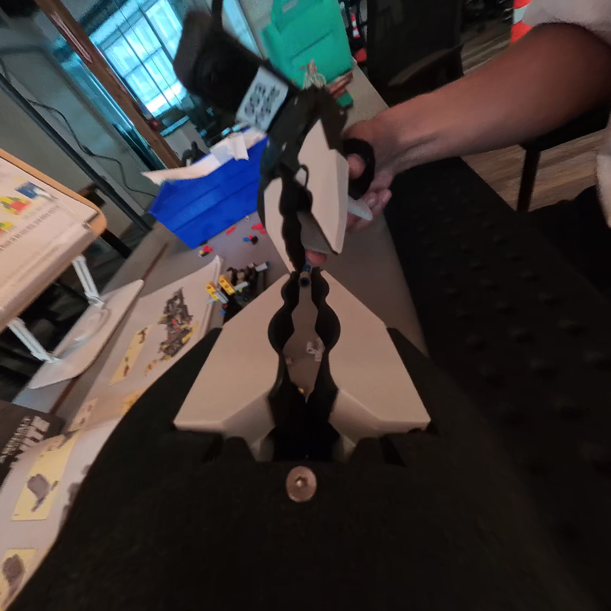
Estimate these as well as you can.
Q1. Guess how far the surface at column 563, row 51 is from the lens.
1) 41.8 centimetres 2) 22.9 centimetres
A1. 2

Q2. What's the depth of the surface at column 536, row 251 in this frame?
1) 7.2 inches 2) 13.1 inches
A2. 1

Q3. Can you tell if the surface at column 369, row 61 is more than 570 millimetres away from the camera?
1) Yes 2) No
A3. 1

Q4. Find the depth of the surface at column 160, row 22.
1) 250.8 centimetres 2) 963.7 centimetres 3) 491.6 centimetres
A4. 3

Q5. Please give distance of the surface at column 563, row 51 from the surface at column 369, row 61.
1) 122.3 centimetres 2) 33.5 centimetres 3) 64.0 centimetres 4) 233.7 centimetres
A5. 1

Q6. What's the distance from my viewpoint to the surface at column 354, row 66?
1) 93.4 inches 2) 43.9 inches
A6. 2

